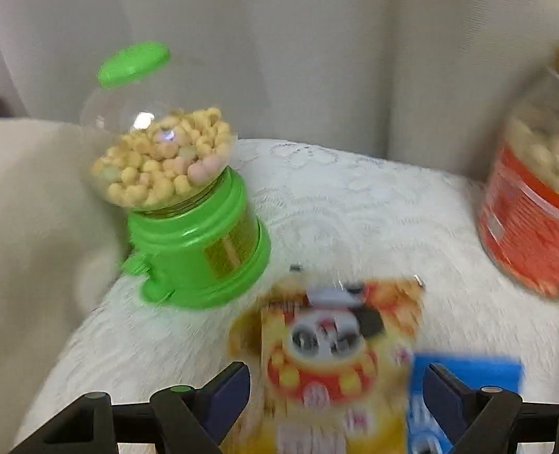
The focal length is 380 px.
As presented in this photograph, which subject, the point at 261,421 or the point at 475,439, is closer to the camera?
the point at 475,439

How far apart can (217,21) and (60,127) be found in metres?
0.14

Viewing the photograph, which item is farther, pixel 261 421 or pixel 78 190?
pixel 78 190

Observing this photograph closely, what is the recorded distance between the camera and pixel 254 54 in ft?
0.98

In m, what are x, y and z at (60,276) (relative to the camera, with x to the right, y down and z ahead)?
(-0.144, 0.026, 0.227)

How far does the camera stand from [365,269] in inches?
9.27

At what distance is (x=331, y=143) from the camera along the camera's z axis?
35.2 centimetres

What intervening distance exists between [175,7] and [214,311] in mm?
239

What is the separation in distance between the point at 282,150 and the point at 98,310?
0.20m

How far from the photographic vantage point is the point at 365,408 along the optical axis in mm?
143

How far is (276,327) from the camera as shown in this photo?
0.18m

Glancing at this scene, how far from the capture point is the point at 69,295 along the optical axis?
9.31 inches

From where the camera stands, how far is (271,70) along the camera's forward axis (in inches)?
12.19

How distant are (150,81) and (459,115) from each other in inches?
8.48

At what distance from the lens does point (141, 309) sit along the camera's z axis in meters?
0.24

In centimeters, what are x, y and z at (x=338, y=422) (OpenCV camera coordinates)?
(2.2, 7.8, 14.2)

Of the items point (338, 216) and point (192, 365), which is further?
point (338, 216)

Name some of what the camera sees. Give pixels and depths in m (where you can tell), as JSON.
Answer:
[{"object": "yellow panda packet", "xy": [329, 358], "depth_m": 0.160}, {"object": "green candy dispenser", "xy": [184, 216], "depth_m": 0.205}, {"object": "blue packet", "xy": [473, 381]}]
